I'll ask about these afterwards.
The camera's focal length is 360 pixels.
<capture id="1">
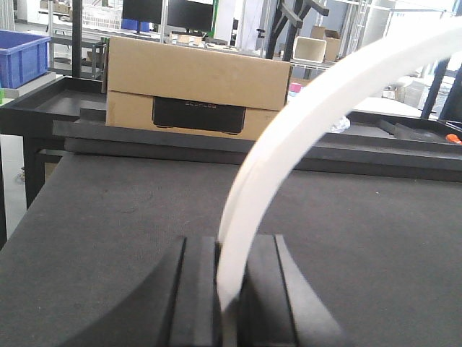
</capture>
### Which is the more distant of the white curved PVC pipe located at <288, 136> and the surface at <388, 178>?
The surface at <388, 178>

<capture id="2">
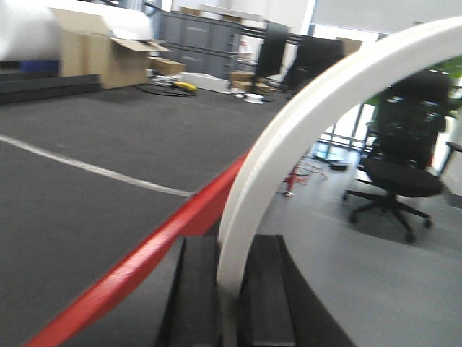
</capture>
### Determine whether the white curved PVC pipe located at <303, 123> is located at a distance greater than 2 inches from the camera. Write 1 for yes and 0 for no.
1

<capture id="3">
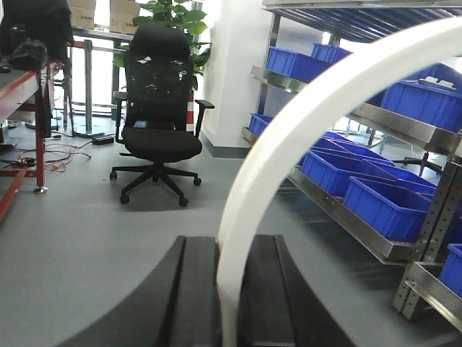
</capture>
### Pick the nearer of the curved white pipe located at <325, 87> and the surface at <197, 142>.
The curved white pipe located at <325, 87>

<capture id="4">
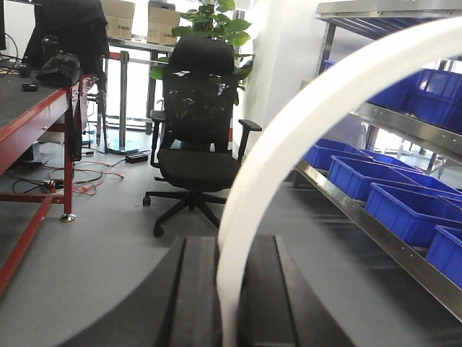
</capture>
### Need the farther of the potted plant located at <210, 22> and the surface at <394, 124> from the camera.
The potted plant located at <210, 22>

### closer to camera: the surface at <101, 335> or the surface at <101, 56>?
The surface at <101, 335>

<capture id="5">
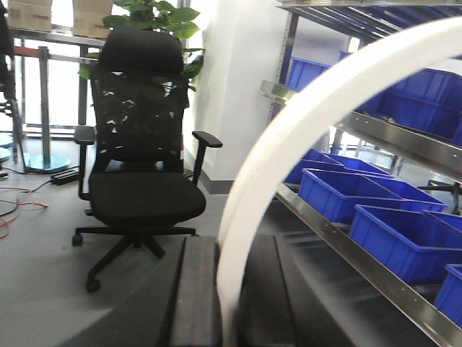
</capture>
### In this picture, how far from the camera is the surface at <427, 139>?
50.3 inches

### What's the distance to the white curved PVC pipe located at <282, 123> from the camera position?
3.3 inches

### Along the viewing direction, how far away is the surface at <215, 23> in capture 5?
96.6 inches

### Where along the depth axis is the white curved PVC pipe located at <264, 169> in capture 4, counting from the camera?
3.1 inches

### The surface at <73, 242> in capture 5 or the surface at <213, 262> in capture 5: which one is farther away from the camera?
The surface at <73, 242> in capture 5

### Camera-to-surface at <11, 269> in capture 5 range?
62.3 inches

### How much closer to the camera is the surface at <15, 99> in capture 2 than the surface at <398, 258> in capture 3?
15.9 inches

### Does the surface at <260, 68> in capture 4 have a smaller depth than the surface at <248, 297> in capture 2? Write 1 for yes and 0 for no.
0

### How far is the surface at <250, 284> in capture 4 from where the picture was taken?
3.3 inches

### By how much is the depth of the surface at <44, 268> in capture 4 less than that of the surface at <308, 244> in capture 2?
60.1 inches

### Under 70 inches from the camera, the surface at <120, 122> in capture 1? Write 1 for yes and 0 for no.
1

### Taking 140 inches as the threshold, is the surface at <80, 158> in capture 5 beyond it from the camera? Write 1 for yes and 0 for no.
0

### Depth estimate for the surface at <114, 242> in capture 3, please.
72.9 inches

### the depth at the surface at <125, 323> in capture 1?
2.7 inches

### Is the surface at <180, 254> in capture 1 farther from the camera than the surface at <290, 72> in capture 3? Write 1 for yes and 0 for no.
0

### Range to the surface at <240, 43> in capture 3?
112.4 inches

